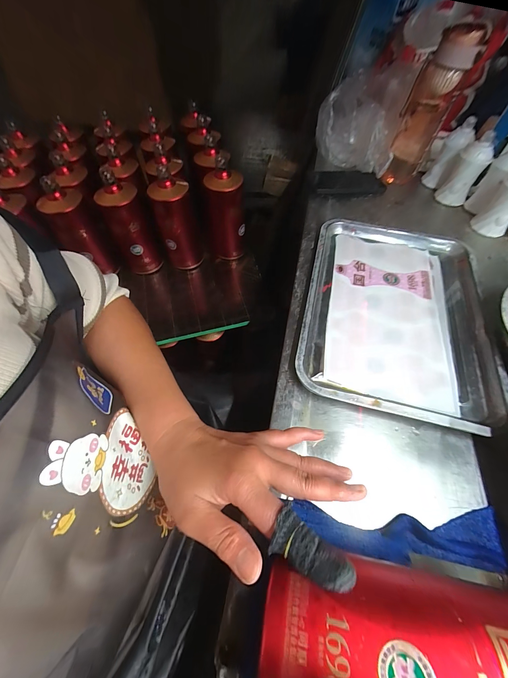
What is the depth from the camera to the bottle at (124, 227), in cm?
58.0
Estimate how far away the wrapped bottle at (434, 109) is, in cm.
51.9
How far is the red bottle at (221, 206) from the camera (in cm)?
60.0
